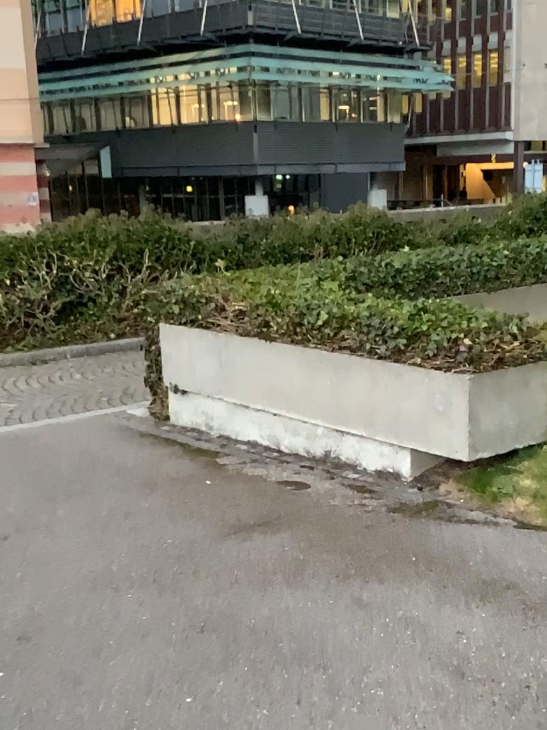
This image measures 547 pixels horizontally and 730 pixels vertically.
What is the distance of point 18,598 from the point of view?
3.83 m

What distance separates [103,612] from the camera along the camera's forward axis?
11.9ft

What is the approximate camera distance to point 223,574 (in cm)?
391

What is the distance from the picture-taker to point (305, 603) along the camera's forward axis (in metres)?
3.57

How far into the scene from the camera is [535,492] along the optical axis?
456 cm

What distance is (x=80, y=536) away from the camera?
4486 mm

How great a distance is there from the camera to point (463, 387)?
4.89 metres

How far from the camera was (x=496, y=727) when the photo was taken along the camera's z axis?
2.65 metres

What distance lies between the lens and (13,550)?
437 centimetres

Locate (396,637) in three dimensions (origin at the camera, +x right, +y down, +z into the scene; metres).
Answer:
(0.40, 0.88, 3.25)
